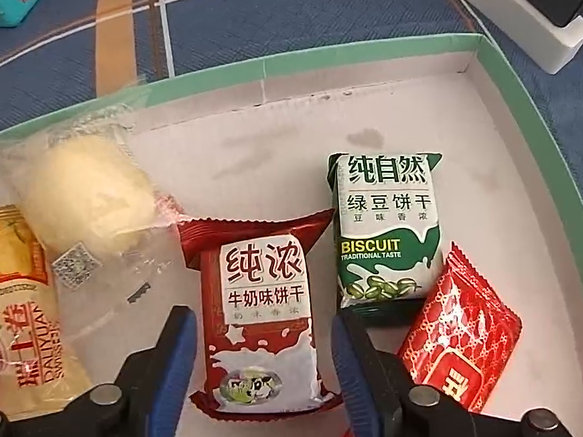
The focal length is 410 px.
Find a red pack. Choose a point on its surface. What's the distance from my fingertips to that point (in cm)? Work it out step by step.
Where the fingertips would meet: pixel (263, 322), depth ≈ 12.9 cm
Red pack: pixel (261, 373), depth ≈ 13.4 cm
Ahead = object depth - fingertip depth = 13.4 - 12.9 = 0.5 cm
Right of the fingertips ≈ 0.0 cm
Down from the fingertips ≈ 2.0 cm
Total distance = √(ahead² + right² + down²) = √(0.5² + 0.0² + 2.0²) = 2.1 cm
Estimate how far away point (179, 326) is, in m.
0.10
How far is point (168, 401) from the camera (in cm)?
8.2
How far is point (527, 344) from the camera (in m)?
0.15
